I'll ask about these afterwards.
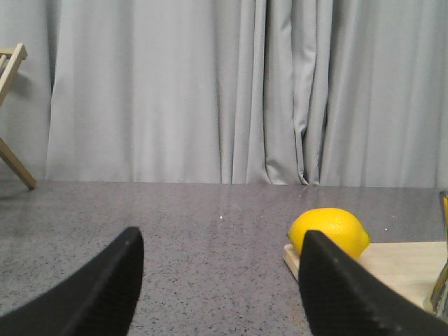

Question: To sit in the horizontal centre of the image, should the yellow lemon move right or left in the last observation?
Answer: left

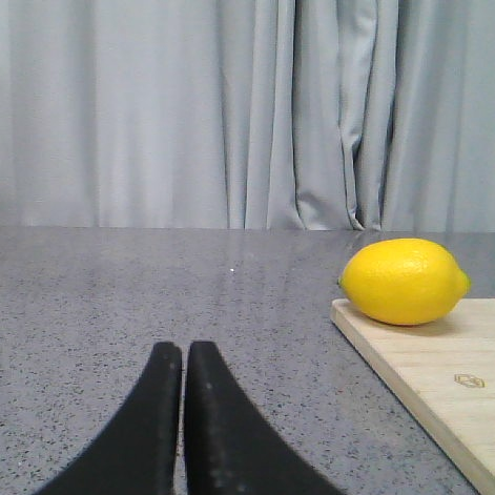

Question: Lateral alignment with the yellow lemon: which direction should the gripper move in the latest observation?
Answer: right

